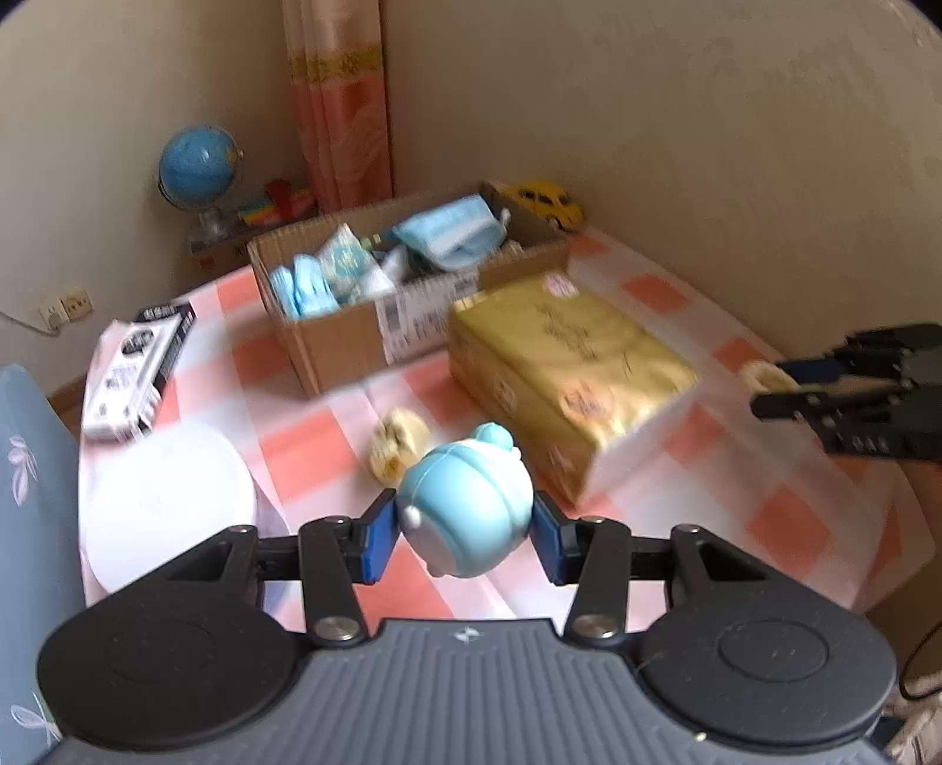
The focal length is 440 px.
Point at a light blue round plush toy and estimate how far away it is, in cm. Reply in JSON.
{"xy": [465, 500], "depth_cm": 12.0}
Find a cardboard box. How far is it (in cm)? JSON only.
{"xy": [364, 338], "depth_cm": 27.7}
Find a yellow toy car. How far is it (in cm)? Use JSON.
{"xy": [544, 198], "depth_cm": 45.9}
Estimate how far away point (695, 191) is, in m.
0.351
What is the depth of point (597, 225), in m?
0.479
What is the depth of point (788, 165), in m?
0.256
